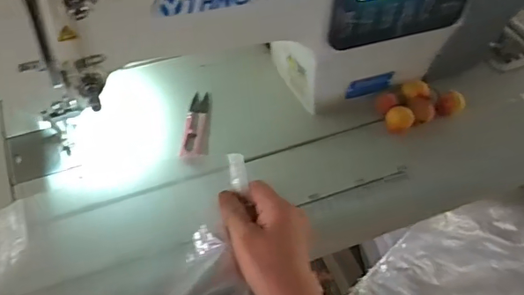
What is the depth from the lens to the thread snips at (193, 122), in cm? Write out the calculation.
Edges: (204, 92), (192, 158)
Real size across the line of sight ≈ 7.6 cm
Size in the image = √((204 - 192)² + (158 - 92)²) = 67 px
Focal length ≈ 500 px
Depth = focal length · real size / size in the image = 500 · 7.6 / 67 = 56.7 cm
